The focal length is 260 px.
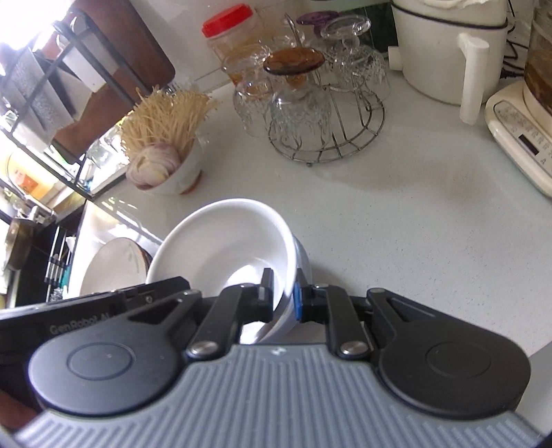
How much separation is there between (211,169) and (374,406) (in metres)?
0.379

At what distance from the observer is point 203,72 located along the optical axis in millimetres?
468

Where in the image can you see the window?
(20, 20)

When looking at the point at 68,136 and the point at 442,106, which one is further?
the point at 68,136

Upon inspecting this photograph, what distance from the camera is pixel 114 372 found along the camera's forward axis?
0.130ft

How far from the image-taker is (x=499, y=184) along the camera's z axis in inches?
8.14

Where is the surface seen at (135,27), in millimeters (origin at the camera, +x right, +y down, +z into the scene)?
(-258, -330, 308)

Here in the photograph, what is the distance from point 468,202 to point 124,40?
1.871 feet

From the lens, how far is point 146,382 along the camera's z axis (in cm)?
3.9

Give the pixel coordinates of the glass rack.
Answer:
[339, 152]

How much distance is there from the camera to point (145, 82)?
0.386 meters

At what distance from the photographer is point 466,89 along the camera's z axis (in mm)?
201

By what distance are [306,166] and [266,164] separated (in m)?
0.059

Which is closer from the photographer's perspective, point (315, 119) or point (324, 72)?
point (315, 119)

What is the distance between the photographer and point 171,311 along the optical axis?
0.260 feet

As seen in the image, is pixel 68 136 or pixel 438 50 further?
pixel 68 136

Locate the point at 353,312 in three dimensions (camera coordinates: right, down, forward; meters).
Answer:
(0.023, 0.032, 0.075)

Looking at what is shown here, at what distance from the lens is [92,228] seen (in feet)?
1.487

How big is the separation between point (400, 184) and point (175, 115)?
304 millimetres
